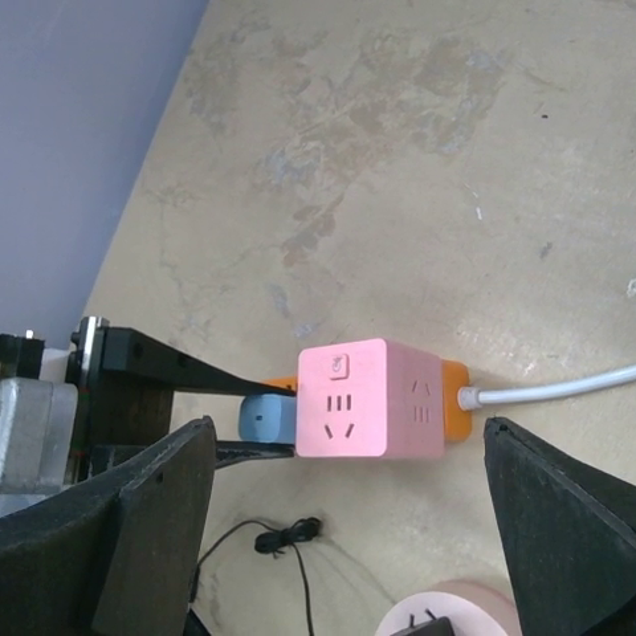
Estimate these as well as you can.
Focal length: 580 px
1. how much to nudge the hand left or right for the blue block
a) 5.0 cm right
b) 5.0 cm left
b
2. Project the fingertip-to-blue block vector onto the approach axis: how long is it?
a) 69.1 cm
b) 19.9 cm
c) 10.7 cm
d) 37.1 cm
c
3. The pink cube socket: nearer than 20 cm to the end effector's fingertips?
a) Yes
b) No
a
